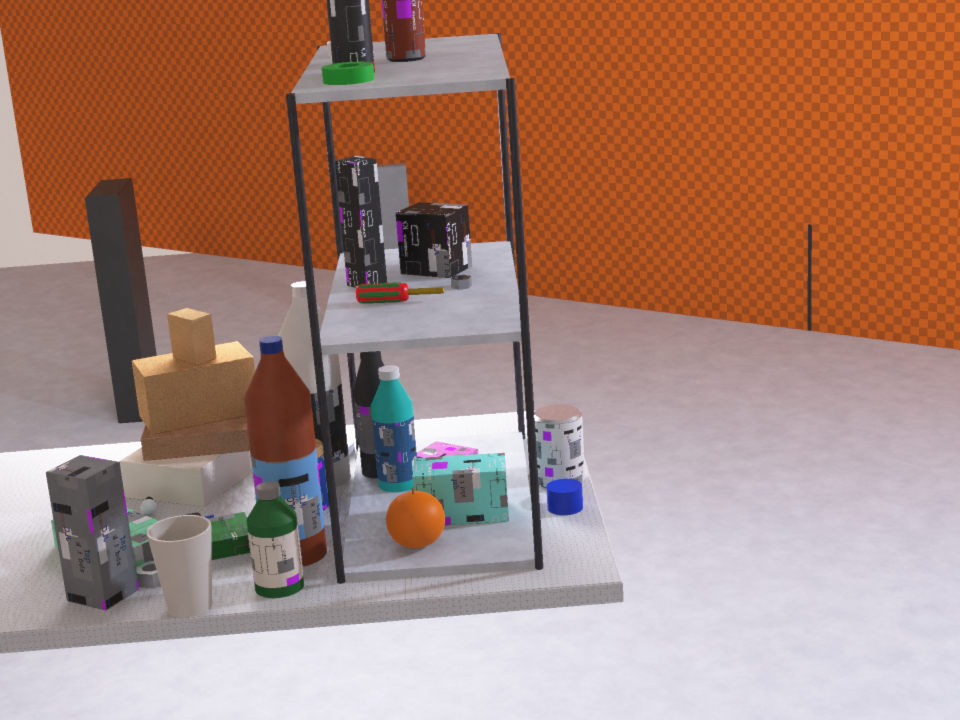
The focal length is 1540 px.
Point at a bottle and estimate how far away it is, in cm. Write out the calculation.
Location: (274, 544)
Endpoints: (267, 482), (280, 597)
Apparent size = √((280 − 267)² + (597 − 482)²) = 116 px
Actual size ≈ 15.3 cm
Distance = focal length × actual size ÷ apparent size = 1540 × 15.3 ÷ 116 = 203.1 cm
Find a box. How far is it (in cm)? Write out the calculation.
Location: (92, 531)
Endpoints: (80, 455), (106, 609)
Apparent size = √((106 − 80)² + (609 − 455)²) = 156 px
Actual size ≈ 20.2 cm
Distance = focal length × actual size ÷ apparent size = 1540 × 20.2 ÷ 156 = 199.4 cm
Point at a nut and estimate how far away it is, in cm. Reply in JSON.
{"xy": [461, 282], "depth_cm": 213.1}
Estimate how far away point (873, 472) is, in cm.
390.9
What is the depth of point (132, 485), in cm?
234.2
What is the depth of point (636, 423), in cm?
434.5
